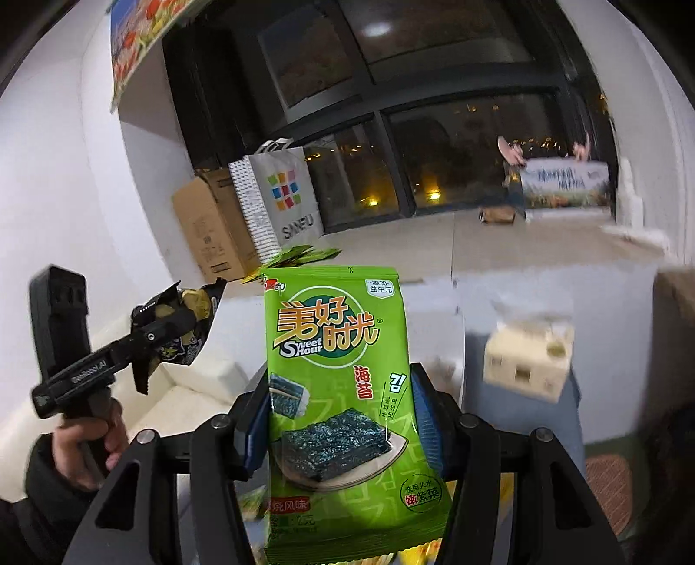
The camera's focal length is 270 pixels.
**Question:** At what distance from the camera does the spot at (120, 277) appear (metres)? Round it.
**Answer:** 1.02

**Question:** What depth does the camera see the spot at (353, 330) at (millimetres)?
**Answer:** 106

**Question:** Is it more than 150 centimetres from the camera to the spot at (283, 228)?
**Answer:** no

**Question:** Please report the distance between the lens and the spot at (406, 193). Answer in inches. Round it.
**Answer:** 35

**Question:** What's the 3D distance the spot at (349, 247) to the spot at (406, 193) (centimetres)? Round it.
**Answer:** 32

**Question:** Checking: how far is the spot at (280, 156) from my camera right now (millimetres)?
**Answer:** 846

